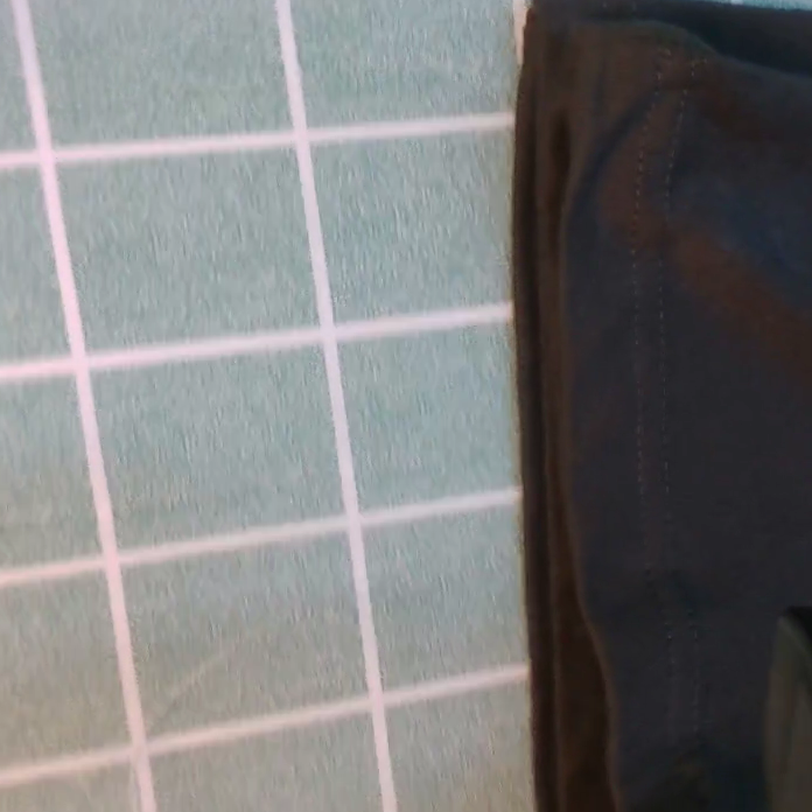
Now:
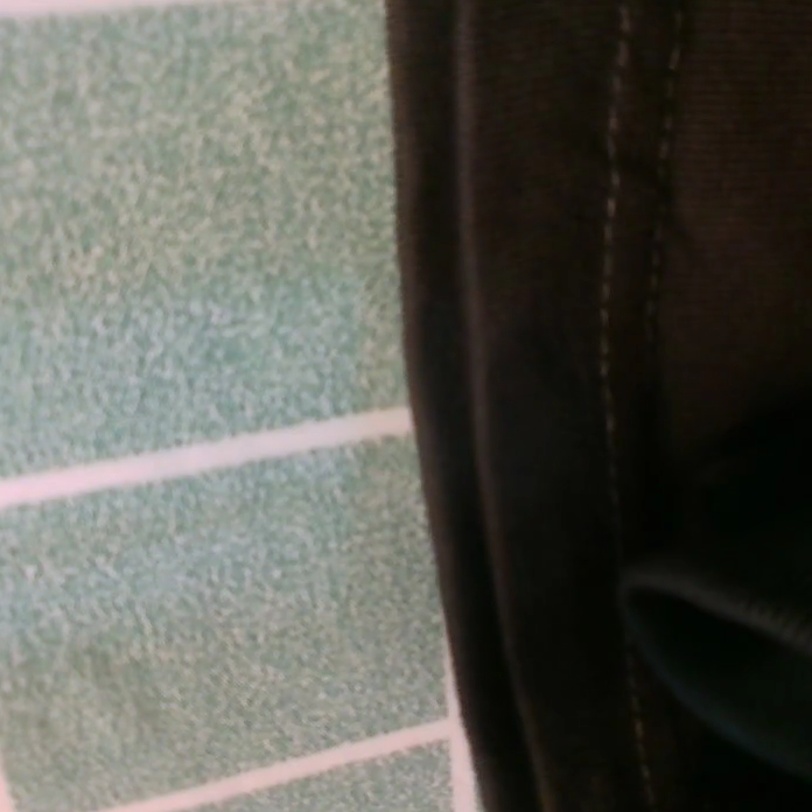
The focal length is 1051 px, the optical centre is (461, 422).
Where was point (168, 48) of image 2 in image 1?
[506, 706]
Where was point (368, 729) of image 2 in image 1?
out of view
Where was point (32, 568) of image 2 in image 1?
out of view
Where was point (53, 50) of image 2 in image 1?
[470, 712]
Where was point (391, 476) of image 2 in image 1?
out of view
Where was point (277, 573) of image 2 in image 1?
out of view
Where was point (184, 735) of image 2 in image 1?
out of view
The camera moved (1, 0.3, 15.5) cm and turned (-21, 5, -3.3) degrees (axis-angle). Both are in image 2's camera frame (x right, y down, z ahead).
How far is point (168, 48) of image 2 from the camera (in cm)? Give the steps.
Same point in image 1: (506, 706)
Lens distortion: small
Corrected for the turn = (506, 706) rotated by (21, -5, 3.3) degrees = (408, 313)
Parallax in y = 313 − 48 = 265 px
Pixels from centre = 313 − 422 = -109 px
Depth = (focal length × move down − pixels from centre × move ahead) ÷ parallax = (1051 × 0.3 − (-109) × 15.5) ÷ 265 = (315.3 − (-1689.5)) ÷ 265 = 2004.8 ÷ 265 = 7.6 cm
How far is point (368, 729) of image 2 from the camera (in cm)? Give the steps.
Same point in image 1: out of view, so can't triangulate
Depth by eye ≈ 11.2 cm
